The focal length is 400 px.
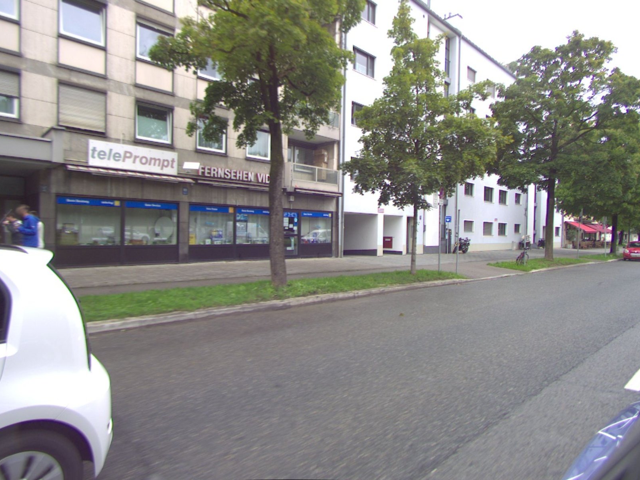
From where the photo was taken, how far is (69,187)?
11.8 m

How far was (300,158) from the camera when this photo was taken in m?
21.2

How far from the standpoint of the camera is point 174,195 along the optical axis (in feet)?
46.8

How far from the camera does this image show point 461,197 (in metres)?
30.6

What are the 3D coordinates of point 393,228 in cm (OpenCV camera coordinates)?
(467, -71, 2566)

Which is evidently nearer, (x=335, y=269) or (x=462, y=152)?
(x=462, y=152)

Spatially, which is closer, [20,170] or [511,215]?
[20,170]

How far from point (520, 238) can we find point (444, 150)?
29.8 metres

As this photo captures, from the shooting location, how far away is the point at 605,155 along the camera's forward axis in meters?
21.2

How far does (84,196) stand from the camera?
12161mm

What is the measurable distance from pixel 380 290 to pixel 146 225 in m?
9.05

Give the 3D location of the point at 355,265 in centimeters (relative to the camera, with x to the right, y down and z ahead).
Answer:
(150, 102, 1698)

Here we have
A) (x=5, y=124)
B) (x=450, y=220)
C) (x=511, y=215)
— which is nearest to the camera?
(x=5, y=124)

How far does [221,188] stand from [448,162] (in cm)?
847

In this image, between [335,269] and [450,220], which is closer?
[335,269]

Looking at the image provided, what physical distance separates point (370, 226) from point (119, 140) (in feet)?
48.2

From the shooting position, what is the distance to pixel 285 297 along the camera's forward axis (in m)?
9.02

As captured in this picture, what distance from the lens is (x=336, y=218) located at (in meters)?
20.6

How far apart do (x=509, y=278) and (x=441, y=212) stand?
1410cm

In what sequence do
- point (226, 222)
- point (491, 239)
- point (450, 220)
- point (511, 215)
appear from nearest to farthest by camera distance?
1. point (226, 222)
2. point (450, 220)
3. point (491, 239)
4. point (511, 215)

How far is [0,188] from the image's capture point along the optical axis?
1245 centimetres

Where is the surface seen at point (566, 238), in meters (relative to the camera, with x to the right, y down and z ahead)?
(29.95, -0.22, 50.72)

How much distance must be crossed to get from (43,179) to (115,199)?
2164 mm
